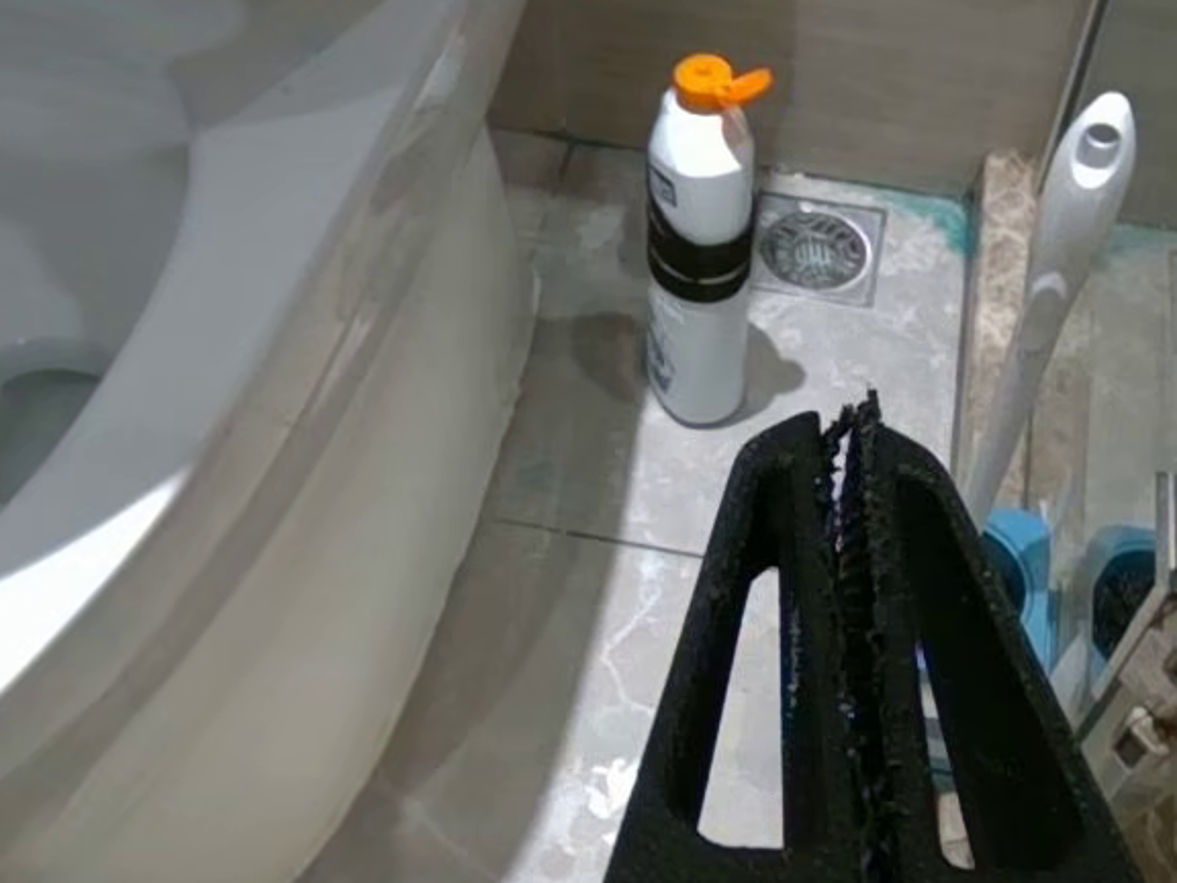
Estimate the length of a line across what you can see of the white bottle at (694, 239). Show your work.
Physical span ~ 6.1 cm
Edge pixels: (649, 235), (750, 244)
Span in the image = sqrt((750 - 649)**2 + (244 - 235)**2) = 101 px
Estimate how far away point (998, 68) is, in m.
0.943
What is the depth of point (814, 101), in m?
0.996
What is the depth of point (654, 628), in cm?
83.4
